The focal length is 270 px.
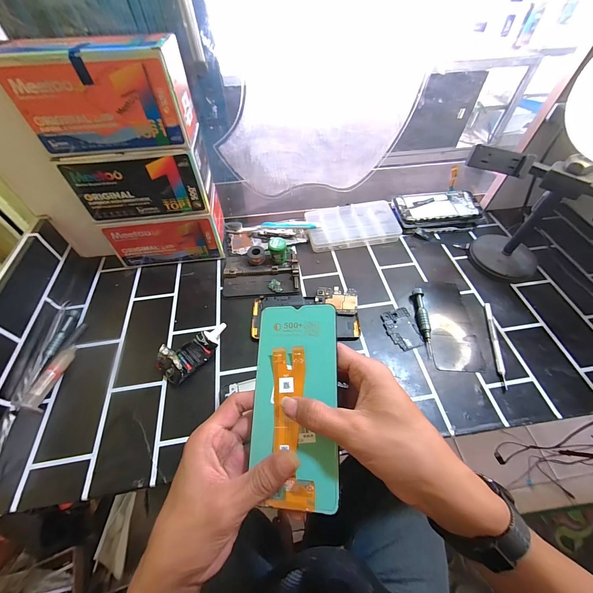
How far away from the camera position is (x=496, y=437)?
1.027m

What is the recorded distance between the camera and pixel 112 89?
0.301m

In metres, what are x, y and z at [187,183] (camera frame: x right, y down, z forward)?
(-0.154, -0.160, 0.389)

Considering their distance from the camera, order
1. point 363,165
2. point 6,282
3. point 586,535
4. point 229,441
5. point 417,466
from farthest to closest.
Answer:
1. point 586,535
2. point 363,165
3. point 6,282
4. point 229,441
5. point 417,466

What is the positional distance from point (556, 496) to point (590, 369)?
93.5 centimetres

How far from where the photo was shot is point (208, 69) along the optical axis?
377 mm

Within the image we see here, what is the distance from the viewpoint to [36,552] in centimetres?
74.1

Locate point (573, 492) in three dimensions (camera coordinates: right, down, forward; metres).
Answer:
(0.949, 0.672, 0.941)

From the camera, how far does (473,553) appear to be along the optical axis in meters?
0.180

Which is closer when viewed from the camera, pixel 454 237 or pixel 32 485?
pixel 32 485

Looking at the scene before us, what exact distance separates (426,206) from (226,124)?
15.45 inches

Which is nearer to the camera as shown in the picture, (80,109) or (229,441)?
(229,441)

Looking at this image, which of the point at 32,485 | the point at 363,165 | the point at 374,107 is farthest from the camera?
the point at 363,165

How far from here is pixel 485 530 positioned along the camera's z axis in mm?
171

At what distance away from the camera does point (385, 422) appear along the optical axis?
18.5cm

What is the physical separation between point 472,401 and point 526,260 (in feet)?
0.932

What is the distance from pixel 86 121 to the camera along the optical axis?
31.8cm

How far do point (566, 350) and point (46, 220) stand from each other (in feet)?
2.664

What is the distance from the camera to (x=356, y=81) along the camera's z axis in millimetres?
417

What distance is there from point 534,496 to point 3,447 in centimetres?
138.5

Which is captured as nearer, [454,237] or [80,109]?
[80,109]

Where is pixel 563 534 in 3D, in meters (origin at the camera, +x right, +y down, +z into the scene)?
(0.863, 0.770, 0.888)

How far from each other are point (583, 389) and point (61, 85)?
2.396 ft
